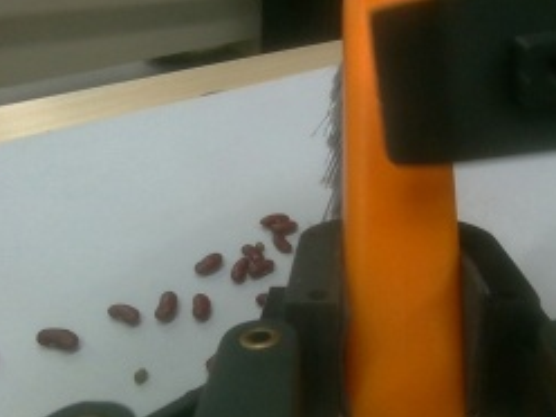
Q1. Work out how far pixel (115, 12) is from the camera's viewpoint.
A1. It's about 139 centimetres away.

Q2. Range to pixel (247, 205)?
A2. Maybe 30 centimetres.

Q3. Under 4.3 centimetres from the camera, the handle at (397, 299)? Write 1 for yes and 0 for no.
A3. 0

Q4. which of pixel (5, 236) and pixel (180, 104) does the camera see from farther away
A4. Pixel (180, 104), I'd say.

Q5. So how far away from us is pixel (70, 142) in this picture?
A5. Approximately 35 centimetres.

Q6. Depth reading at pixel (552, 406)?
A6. Close to 6 centimetres.

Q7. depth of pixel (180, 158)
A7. About 34 centimetres.

